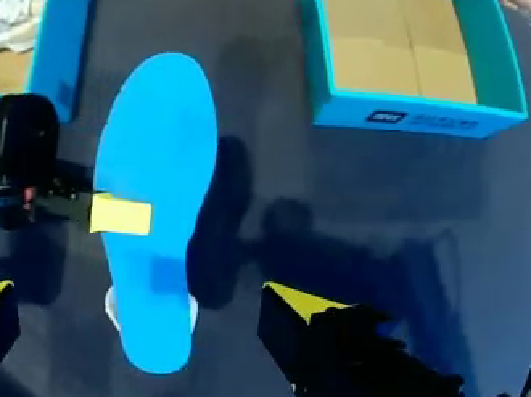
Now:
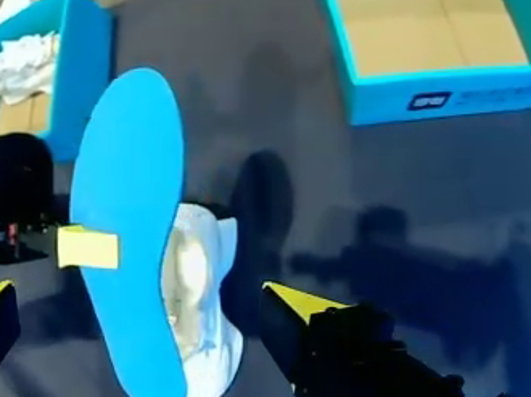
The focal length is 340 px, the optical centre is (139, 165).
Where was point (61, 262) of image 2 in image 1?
[91, 228]
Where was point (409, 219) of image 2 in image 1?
[354, 214]
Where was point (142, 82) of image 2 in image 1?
[179, 66]
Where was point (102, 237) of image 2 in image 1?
[133, 205]
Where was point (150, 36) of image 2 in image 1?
[129, 10]
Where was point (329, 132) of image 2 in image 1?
[291, 128]
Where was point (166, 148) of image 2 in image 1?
[201, 132]
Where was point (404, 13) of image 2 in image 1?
[375, 36]
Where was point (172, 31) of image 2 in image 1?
[153, 10]
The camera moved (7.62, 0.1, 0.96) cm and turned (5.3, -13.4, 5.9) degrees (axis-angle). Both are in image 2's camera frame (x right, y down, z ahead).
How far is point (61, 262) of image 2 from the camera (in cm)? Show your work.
Match in image 1: (91, 228)
Lens distortion: small
Corrected for the turn = (91, 228) rotated by (-5.3, 13.4, -5.9) degrees = (179, 262)
Parallax in x = 179 − 61 = 118 px
Pixels from centre = 179 − 139 = 40 px
Depth = (focal length × move right − pixels from centre × move ahead) ÷ parallax = (340 × 7.62 − 40 × 0.96) ÷ 118 = (2590.8 − 38.4) ÷ 118 = 2552.4 ÷ 118 = 21.6 cm
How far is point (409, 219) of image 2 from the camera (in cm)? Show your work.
Match in image 1: (354, 214)
Lens distortion: too large to triangulate
Depth ≈ 33.1 cm
